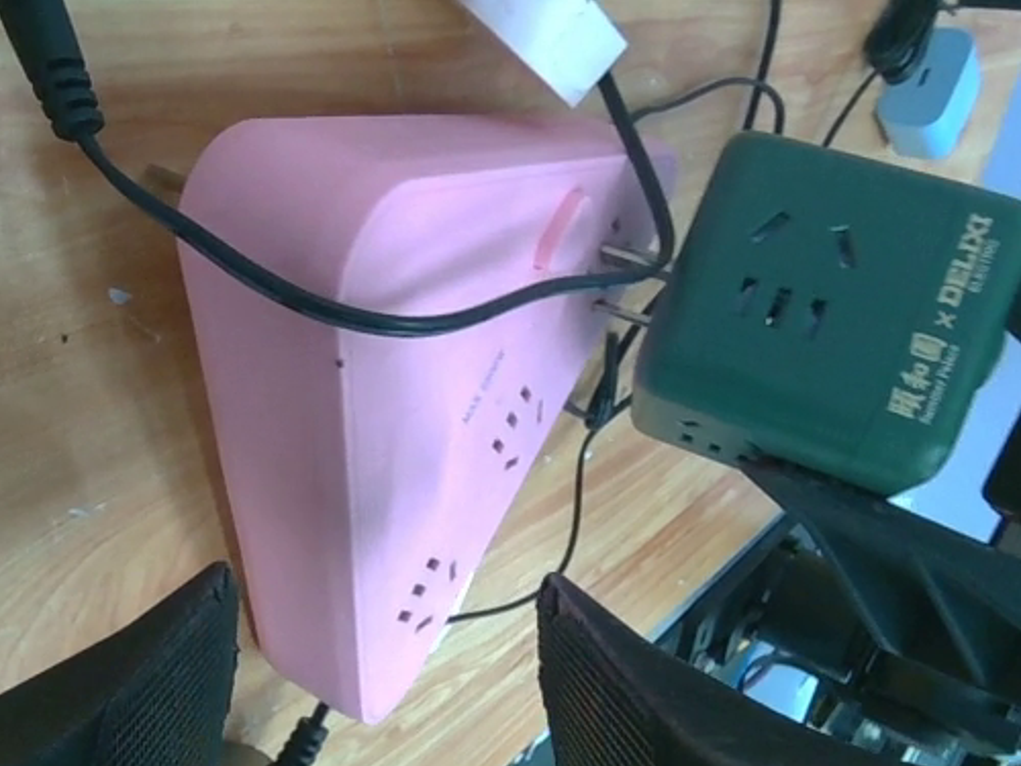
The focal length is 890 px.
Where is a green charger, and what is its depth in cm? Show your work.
Position in the image: (825, 329)
Edge pixels: (676, 267), (988, 370)
Size in the image = sqrt((988 - 676)**2 + (370 - 267)**2) = 329 px
True size ~ 5.6 cm
Distance from the camera = focal length * true size / size in the image = 890 * 5.6 / 329 = 15.1 cm
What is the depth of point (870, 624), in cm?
21.4
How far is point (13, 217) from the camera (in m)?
0.13
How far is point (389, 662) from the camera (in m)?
0.19
